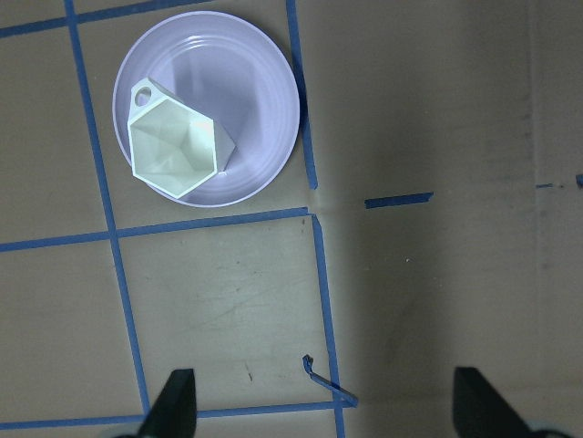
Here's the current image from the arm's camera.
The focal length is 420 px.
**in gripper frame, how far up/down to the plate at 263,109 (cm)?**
up 14.4 centimetres

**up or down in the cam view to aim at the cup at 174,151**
up

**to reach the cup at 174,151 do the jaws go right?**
no

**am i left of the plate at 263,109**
no

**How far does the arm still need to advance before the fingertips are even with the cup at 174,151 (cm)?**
29.8 centimetres

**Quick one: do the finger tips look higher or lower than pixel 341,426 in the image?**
higher

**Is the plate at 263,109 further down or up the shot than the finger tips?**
up

